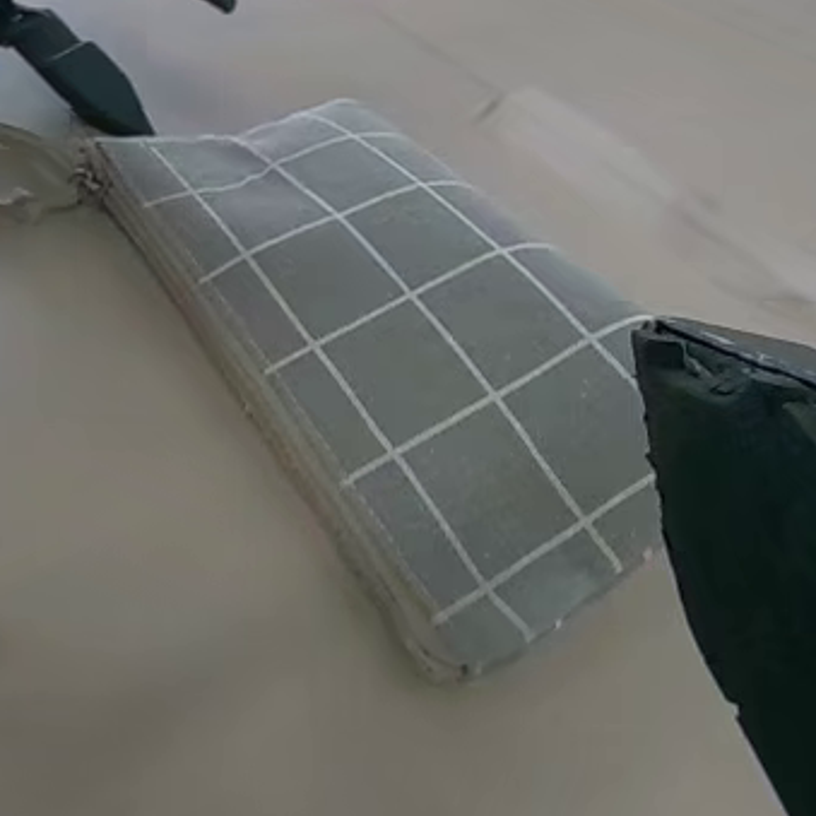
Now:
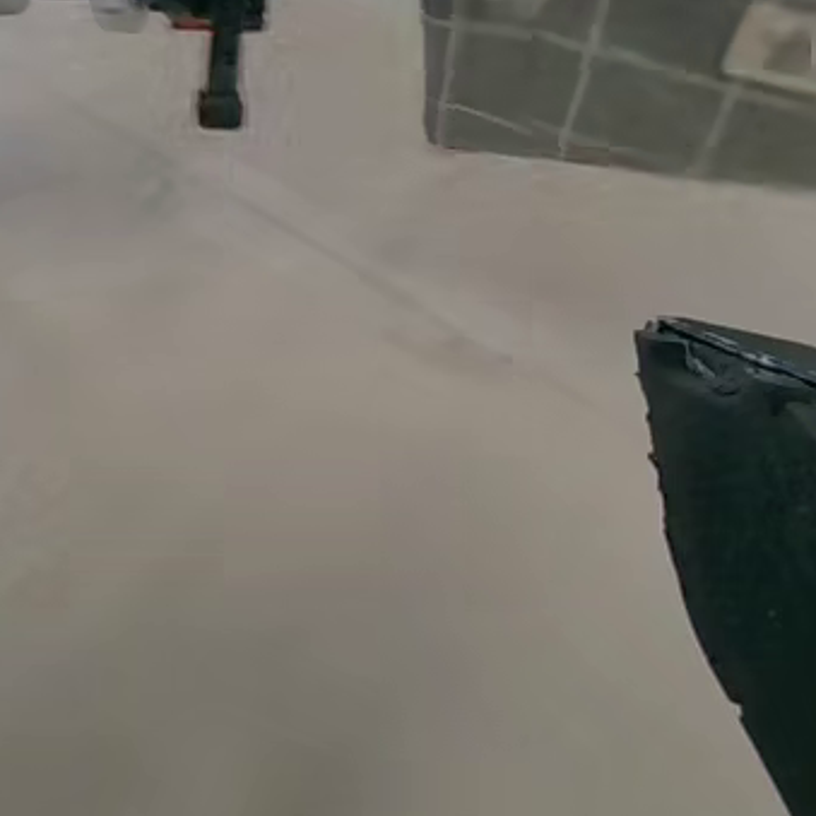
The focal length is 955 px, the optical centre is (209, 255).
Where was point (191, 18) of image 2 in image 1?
moved
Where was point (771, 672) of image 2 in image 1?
on the gripper
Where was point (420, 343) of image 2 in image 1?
[757, 300]
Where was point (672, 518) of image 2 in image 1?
on the gripper
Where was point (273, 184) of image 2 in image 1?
[602, 130]
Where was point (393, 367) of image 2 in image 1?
[728, 317]
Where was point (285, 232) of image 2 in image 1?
[614, 176]
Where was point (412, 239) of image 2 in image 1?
[750, 204]
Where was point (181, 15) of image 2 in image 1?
moved
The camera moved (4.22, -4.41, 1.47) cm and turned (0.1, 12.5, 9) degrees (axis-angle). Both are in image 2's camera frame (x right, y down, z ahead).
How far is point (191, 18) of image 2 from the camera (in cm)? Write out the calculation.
Match in image 1: it moved, so can't triangulate
Estimated depth ≈ 27.9 cm
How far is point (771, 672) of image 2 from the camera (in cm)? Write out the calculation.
Match in image 1: it moves with the camera, so can't triangulate
Estimated depth ≈ 7.5 cm
